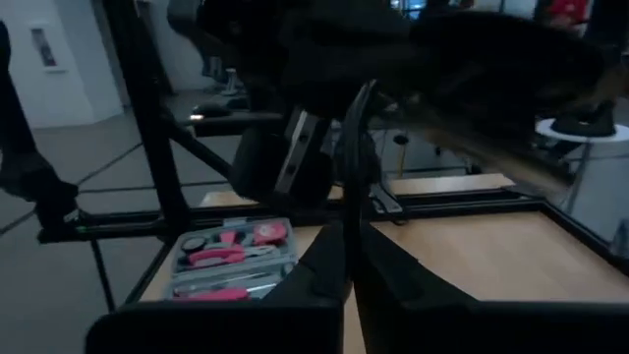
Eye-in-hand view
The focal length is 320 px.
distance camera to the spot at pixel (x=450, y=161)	3012 mm
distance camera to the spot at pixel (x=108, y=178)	3094 mm
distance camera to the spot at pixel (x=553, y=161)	99 mm
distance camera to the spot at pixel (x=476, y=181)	765 mm
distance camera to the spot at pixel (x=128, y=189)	2837 mm
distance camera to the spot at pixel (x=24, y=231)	2210 mm
